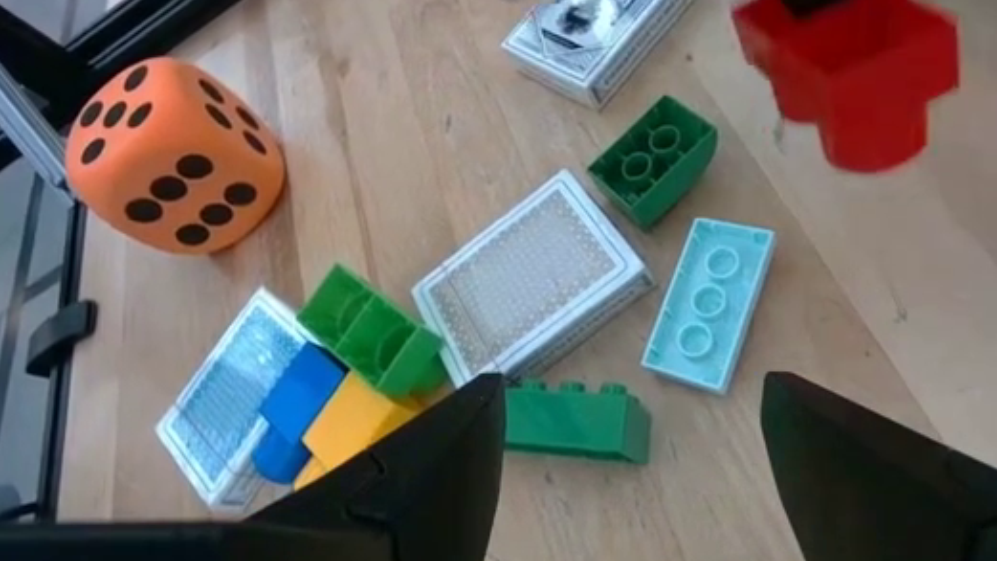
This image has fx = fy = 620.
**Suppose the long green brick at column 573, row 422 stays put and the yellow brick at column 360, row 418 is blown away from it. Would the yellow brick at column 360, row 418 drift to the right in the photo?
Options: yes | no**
no

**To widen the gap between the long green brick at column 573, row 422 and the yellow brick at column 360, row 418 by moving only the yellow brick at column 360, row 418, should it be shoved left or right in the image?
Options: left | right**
left

